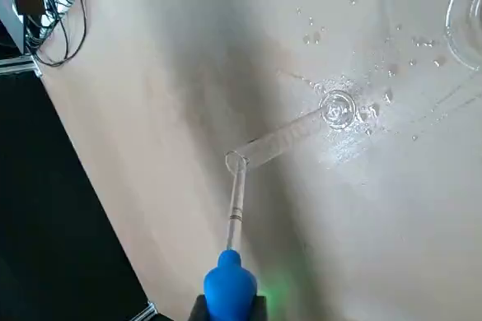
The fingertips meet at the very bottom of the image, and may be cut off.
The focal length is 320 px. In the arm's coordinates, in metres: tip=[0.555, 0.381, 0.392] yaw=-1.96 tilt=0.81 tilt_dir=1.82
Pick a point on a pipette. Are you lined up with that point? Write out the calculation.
Pipette: at (231, 280)
Going straight down, the gripper lands at: (440, 115)
Gap right in the image ~ 0.002 m
Gap up in the image ~ 0.024 m (measured in the arm's xy plane; from this camera angle, the point appears below the landing spot)
Image right, in the arm's axes = (cos(yaw), sin(yaw)) = (cos(-1.96), sin(-1.96)) = (-0.379, -0.925)
Image up, in the arm's axes = (-sin(yaw), cos(yaw)) = (0.925, -0.379)
Move = gap right * image right + gap up * image up = 0.002 * (-0.379, -0.925) + 0.024 * (0.925, -0.379) = (0.021, -0.011) m
New position = tip + move = (0.555, 0.381) + (0.021, -0.011) = (0.576, 0.370) m
Distance to move = sqrt(0.021**2 + (-0.011)**2) = 0.024 m
Lined up (within 0.02 m)? 0.024 >= 0.02, so no
